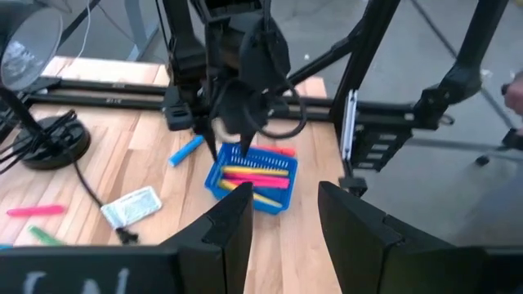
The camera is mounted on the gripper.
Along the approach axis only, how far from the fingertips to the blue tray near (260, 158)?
0.400 m

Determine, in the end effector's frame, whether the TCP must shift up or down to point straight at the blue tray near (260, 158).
down

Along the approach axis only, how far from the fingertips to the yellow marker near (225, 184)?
0.357 m

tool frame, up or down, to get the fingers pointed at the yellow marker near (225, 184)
down

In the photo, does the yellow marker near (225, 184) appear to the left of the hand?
yes

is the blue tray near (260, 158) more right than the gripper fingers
no

